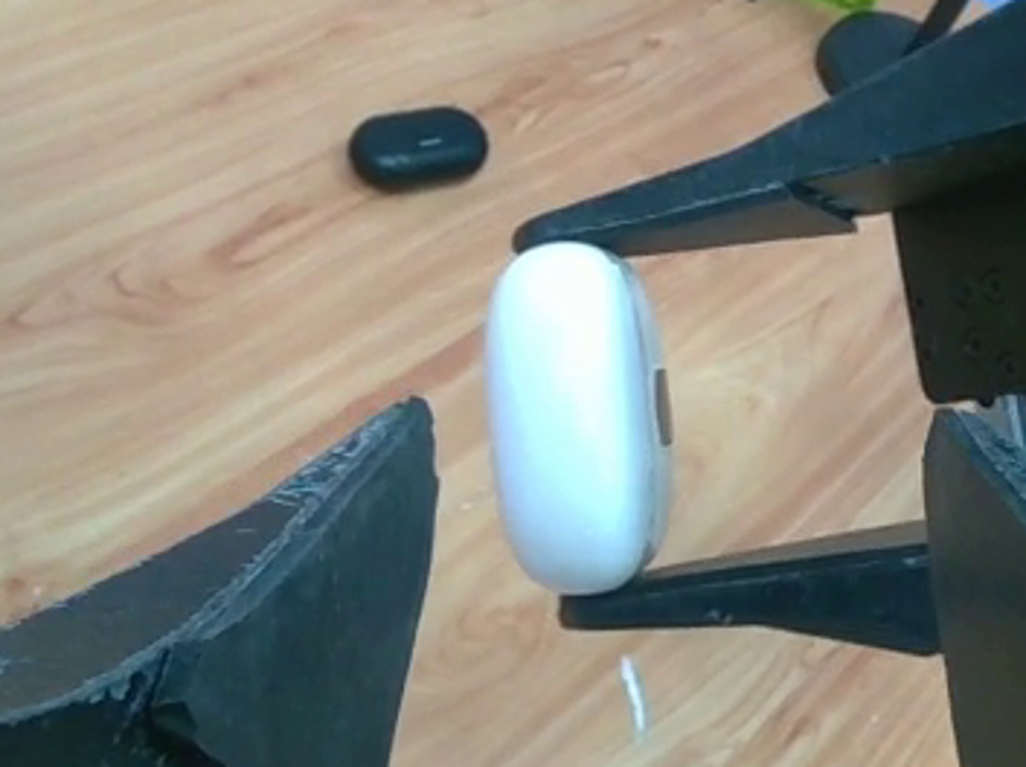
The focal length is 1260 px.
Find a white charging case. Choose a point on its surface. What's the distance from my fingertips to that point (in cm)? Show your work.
Where the fingertips would meet: at (679, 435), depth ≈ 14.9 cm
White charging case: at (579, 379), depth ≈ 17.7 cm
Ahead = object depth - fingertip depth = 17.7 - 14.9 = 2.8 cm
Right of the fingertips ≈ -1.4 cm
Down from the fingertips ≈ -0.5 cm
Total distance = sqrt(ahead^2 + right^2 + down^2) = sqrt(2.8^2 + (-1.4)^2 + (-0.5)^2) = 3.2 cm
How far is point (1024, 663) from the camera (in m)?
0.10
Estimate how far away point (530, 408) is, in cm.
17.7
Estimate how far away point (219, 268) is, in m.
0.53
